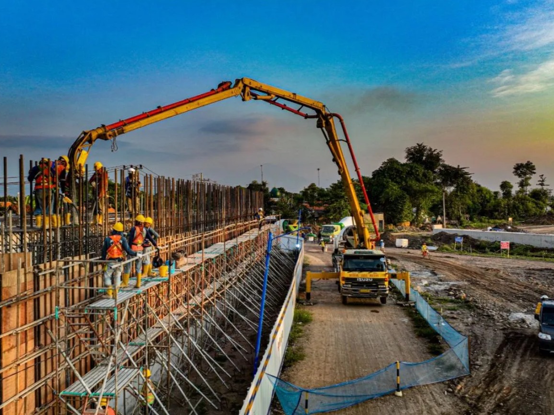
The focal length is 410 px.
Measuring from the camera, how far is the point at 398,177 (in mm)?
73823

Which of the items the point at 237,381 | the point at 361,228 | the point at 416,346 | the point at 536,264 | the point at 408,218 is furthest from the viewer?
the point at 408,218

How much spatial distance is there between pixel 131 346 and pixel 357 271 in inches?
498

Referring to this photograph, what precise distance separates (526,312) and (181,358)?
52.2 feet

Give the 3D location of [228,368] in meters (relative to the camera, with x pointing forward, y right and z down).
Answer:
(13.15, -1.54, 5.14)

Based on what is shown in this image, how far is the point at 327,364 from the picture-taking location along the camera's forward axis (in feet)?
42.9

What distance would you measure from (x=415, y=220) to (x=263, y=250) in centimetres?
4828

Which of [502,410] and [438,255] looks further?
[438,255]

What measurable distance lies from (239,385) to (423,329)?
8.08 m

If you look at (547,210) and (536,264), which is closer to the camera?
(536,264)

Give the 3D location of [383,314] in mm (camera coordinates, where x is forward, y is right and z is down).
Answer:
(18942, 4963, 4981)

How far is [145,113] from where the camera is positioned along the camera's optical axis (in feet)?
51.1

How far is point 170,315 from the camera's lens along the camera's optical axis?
9.82 meters

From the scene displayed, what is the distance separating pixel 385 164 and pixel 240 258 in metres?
62.5

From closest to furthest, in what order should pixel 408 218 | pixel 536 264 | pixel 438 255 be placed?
pixel 536 264 → pixel 438 255 → pixel 408 218

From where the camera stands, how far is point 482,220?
236ft

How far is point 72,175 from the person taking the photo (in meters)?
12.0

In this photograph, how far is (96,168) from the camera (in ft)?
40.0

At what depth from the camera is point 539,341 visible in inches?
526

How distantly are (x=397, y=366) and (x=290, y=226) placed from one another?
1735 centimetres

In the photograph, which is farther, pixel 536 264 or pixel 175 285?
pixel 536 264

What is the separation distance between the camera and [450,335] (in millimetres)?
14108

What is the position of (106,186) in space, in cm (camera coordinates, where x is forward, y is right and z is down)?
(1295, -531, -66)
